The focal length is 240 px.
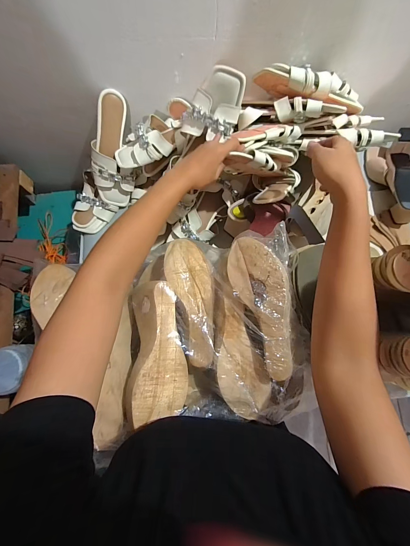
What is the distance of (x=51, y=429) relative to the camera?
30.3 cm

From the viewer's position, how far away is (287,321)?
1.130ft

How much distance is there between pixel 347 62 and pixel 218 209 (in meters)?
0.387

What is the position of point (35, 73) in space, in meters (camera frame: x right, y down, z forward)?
(-0.342, -0.401, 0.491)

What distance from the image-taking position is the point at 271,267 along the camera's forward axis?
339mm

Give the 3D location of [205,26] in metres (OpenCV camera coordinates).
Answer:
(0.001, -0.425, 0.420)

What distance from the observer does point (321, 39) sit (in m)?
0.454

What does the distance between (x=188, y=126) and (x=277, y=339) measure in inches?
16.59

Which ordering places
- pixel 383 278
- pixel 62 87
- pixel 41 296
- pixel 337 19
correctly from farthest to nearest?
pixel 62 87 → pixel 337 19 → pixel 41 296 → pixel 383 278

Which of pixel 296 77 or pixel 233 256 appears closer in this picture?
pixel 233 256

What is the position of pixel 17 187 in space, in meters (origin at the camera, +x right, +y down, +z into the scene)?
(-0.479, -0.219, 0.624)

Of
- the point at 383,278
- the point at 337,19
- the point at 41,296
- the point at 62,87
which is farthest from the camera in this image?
the point at 62,87

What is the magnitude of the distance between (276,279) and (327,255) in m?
0.071

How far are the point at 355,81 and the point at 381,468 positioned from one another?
0.689 m

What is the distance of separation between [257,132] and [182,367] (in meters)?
0.472

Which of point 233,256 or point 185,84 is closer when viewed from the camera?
point 233,256

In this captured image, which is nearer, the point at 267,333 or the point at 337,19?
the point at 267,333

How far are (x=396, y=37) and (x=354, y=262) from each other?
1.623 feet

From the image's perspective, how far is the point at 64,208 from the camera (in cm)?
80.0

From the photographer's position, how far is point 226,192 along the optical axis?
56.2 centimetres

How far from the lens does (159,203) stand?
13.95 inches

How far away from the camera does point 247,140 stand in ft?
1.578

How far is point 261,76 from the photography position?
0.482 m
